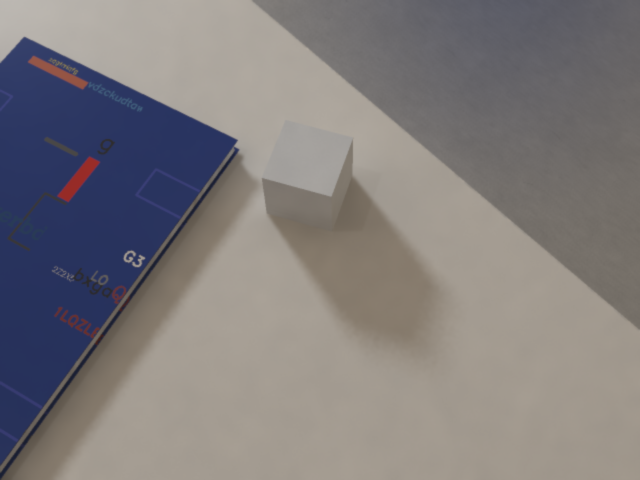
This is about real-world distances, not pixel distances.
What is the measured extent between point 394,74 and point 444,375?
3.913 ft

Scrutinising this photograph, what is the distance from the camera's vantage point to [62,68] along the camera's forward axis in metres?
0.481

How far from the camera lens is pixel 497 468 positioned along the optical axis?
39.3 cm

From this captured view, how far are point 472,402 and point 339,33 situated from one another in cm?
126.3

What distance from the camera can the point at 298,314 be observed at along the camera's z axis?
1.400 ft

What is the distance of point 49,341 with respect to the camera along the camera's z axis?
412 mm

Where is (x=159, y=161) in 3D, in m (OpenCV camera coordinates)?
(-0.077, -0.038, 0.454)

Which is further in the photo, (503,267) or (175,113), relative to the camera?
(175,113)

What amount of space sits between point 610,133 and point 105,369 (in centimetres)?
123.2

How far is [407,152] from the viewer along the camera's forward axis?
46.6cm

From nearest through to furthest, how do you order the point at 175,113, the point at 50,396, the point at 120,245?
the point at 50,396, the point at 120,245, the point at 175,113

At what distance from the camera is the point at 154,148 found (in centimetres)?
45.7

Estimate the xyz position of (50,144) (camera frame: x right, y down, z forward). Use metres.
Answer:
(-0.131, -0.046, 0.459)

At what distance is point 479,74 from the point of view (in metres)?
1.552

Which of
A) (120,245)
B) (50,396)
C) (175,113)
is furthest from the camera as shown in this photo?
(175,113)

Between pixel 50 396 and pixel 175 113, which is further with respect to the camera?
pixel 175 113

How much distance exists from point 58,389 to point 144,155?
0.389 feet

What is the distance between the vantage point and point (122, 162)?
0.454m

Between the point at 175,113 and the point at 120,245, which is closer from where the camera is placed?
the point at 120,245

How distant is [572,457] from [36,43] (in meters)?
0.330

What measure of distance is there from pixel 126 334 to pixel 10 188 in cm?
9.3

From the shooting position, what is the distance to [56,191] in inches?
17.60

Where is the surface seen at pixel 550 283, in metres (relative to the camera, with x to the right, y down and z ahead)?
(0.105, 0.020, 0.431)
